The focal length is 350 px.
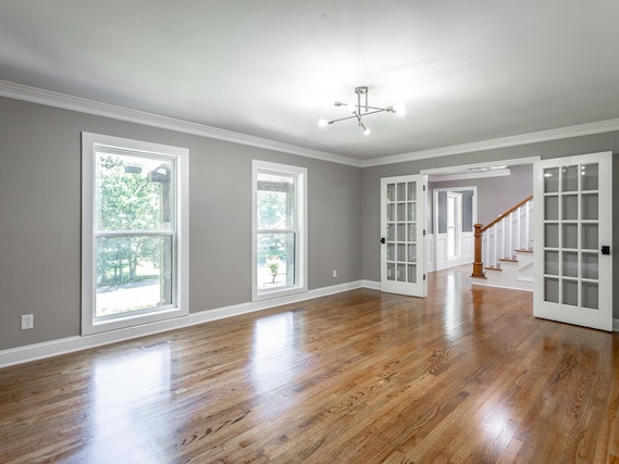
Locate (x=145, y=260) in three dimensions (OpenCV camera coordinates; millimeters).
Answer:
(-1931, 333, 4094)

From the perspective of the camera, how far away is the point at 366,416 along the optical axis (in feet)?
7.60

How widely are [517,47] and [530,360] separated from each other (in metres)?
2.69

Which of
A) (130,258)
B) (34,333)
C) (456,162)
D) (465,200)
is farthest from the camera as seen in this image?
(465,200)

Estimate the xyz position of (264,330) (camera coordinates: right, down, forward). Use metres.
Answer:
(-0.53, 1.17, 4.12)

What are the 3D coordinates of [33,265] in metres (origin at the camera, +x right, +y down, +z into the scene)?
(-2.58, 0.32, 3.24)

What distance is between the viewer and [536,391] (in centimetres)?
266

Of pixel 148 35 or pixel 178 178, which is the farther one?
pixel 178 178

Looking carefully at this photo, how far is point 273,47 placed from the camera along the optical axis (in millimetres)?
2446

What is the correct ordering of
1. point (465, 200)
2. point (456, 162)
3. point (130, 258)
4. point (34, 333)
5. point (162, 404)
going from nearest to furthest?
point (162, 404), point (34, 333), point (130, 258), point (456, 162), point (465, 200)

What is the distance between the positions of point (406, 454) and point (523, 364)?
187 centimetres

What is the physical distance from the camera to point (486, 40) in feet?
7.73

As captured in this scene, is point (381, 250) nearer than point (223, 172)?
No

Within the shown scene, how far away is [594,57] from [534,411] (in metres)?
2.57

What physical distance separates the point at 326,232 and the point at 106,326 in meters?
3.67

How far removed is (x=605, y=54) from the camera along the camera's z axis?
255 cm

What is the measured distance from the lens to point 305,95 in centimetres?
335

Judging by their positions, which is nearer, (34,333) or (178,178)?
(34,333)

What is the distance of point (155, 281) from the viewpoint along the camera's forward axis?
4192mm

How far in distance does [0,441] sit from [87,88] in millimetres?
2796

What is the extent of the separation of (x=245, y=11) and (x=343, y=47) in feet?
2.39

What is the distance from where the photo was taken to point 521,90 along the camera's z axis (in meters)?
3.23

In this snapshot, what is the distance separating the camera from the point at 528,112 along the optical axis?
12.7 ft
